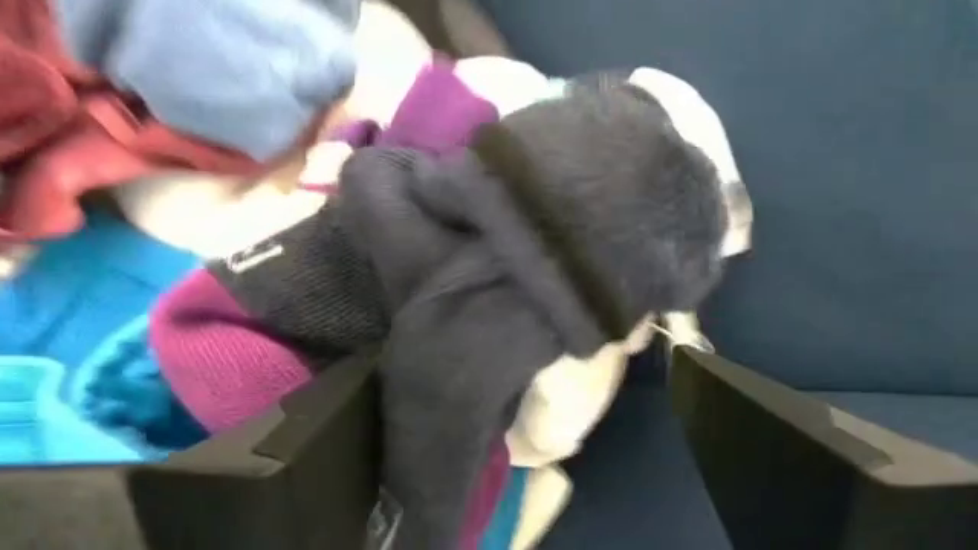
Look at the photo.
- Say how far the tool tip is from the garment at (514, 245). (in cm) Leave out the unit.
= 4.2
